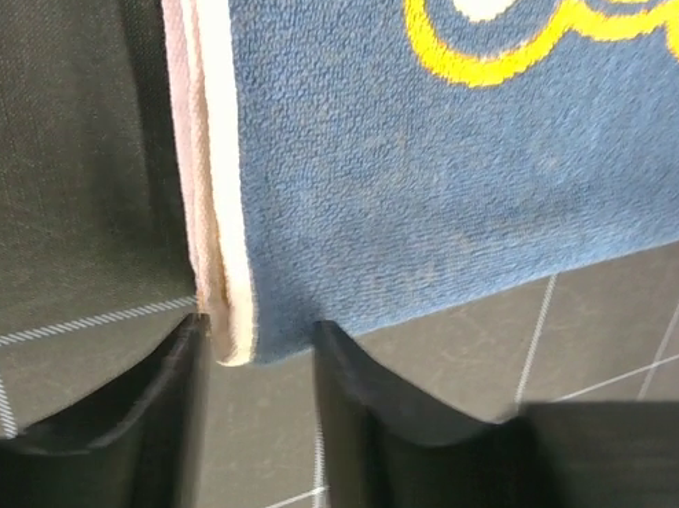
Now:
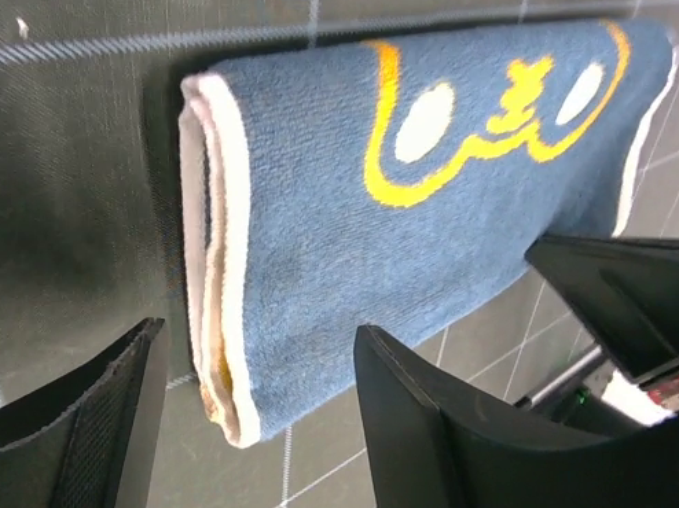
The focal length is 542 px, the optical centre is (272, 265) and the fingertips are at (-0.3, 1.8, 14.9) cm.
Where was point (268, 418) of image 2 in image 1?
[271, 337]
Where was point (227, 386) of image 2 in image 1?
[222, 290]
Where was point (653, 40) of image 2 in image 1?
out of view
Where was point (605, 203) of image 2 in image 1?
out of view
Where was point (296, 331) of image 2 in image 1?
[311, 232]
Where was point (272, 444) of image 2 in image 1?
[301, 411]
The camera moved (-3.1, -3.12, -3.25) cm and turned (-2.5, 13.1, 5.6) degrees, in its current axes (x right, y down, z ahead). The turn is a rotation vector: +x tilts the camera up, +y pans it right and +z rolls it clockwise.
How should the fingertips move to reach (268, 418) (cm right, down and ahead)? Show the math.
In image 1: (271, 337)
Lens distortion: small
Corrected for the turn = (271, 337) rotated by (2.5, -13.1, -5.6) degrees = (151, 320)
Shift in x = 151 − 268 = -117 px
Pixels from centre = 151 − 272 = -121 px
Depth = (focal length × move right − pixels from centre × move ahead) ÷ shift = (542 × (-3.1) − (-121) × (-3.25)) ÷ (-117) = (-1680.2 − 393.25) ÷ (-117) = -2073.45 ÷ (-117) = 17.7 cm
Right of the camera = (x − centre x) × depth ÷ focal length = (268 − 272) × 17.7 ÷ 542 = -0.1 cm
Down from the camera = (y − centre y) × depth ÷ focal length = (418 − 265) × 17.7 ÷ 542 = 5.0 cm
Offset = (right, down, depth) − fingertips = (-0.1, 5.0, 17.7) − (-0.3, 1.8, 14.9) = (0.2, 3.2, 2.8) cm
Between the fingers? no
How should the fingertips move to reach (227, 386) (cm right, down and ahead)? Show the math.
In image 1: (222, 290)
Lens distortion: small
Corrected for the turn = (222, 290) rotated by (2.5, -13.1, -5.6) degrees = (94, 278)
Shift in x = 94 − 227 = -133 px
Pixels from centre = 94 − 272 = -178 px
Depth = (focal length × move right − pixels from centre × move ahead) ÷ shift = (542 × (-3.1) − (-178) × (-3.25)) ÷ (-133) = (-1680.2 − 578.5) ÷ (-133) = -2258.7 ÷ (-133) = 17.0 cm
Right of the camera = (x − centre x) × depth ÷ focal length = (227 − 272) × 17.0 ÷ 542 = -1.4 cm
Down from the camera = (y − centre y) × depth ÷ focal length = (386 − 265) × 17.0 ÷ 542 = 3.8 cm
Offset = (right, down, depth) − fingertips = (-1.4, 3.8, 17.0) − (-0.3, 1.8, 14.9) = (-1.1, 2.0, 2.1) cm
Between the fingers? no
